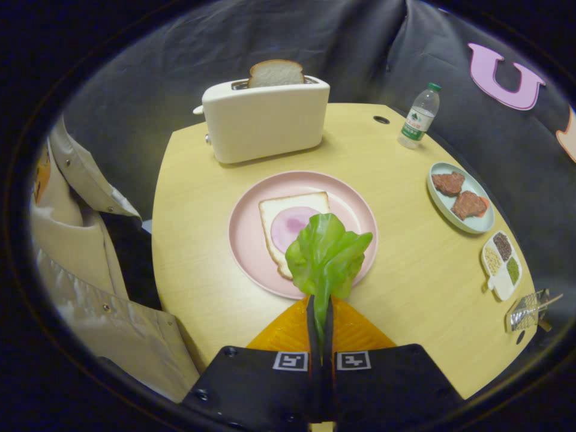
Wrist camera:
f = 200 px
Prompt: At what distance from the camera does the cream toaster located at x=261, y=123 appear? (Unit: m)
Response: Close to 0.289 m.

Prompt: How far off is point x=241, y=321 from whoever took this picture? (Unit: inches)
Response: That's 8.1 in.

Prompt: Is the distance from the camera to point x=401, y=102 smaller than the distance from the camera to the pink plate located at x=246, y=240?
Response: No

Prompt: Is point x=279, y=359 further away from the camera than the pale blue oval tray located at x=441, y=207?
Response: No

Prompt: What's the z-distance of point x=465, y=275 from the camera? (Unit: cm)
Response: 21.9 cm or so.

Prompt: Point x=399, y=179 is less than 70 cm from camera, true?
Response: Yes

